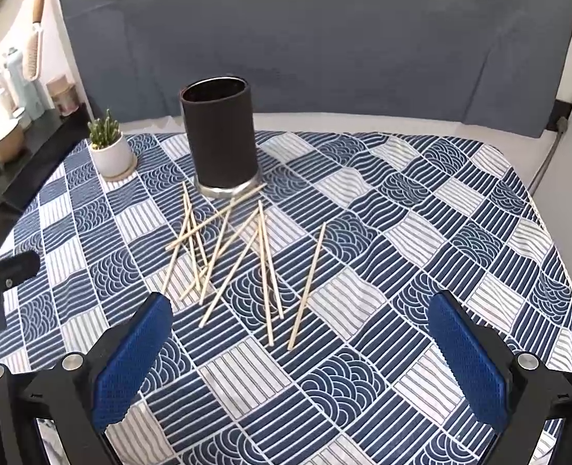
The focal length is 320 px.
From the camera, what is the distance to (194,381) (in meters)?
0.311

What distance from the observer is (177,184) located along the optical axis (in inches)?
20.89

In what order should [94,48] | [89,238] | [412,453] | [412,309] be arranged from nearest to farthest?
[412,453] → [412,309] → [89,238] → [94,48]

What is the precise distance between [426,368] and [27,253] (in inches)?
14.97

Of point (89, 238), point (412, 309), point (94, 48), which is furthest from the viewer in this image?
point (94, 48)

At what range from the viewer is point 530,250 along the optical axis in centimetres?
39.1

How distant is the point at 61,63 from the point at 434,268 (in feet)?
3.039

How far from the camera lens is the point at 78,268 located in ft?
1.344

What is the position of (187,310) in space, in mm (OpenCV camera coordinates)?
(-120, 97, 371)

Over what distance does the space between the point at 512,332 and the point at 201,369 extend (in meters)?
0.378

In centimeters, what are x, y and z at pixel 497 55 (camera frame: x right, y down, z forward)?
(44.9, -36.5, 48.4)

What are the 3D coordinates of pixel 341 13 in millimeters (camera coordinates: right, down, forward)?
(101, -405, 483)

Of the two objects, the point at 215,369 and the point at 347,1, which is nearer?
the point at 215,369

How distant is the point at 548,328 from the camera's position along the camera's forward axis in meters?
0.309

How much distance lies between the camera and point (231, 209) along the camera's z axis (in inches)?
18.92

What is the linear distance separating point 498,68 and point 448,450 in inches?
27.61

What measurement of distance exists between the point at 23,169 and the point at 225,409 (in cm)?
62.0

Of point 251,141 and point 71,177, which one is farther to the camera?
point 71,177

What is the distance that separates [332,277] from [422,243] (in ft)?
0.468

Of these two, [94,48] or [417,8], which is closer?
[417,8]

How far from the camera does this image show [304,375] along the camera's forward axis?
1.029ft

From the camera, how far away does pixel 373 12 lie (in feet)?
1.551

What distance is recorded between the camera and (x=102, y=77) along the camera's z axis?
61.1cm
